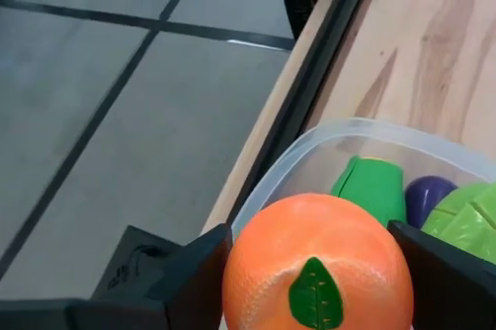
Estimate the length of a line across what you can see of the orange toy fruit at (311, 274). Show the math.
True size ≈ 4.7 cm
Endpoints: (224, 274), (409, 274)
Apparent size = 409 - 224 = 185 px
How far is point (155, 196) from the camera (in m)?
1.291
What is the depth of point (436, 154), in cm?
22.6
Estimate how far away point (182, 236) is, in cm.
118.8
